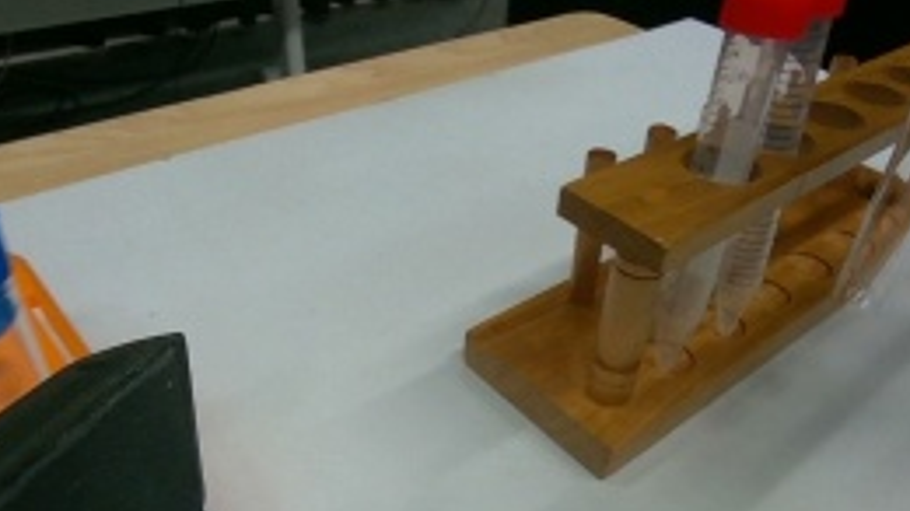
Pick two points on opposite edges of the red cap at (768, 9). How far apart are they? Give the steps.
Real size ~ 2.0 cm
Endpoints: (726, 3), (810, 15)
Apparent size = sqrt((810 - 726)**2 + (15 - 3)**2) = 85 px
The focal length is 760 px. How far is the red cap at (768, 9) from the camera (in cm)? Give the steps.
Depth = focal length * real size / apparent size = 760 * 2.0 / 85 = 17.9 cm
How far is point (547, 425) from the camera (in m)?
0.24
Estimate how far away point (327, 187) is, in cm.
35.2
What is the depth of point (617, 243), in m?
0.19
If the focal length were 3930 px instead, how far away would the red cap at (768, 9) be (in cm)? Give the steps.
Depth = focal length * real size / apparent size = 3930 * 2.0 / 85 = 92.5 cm
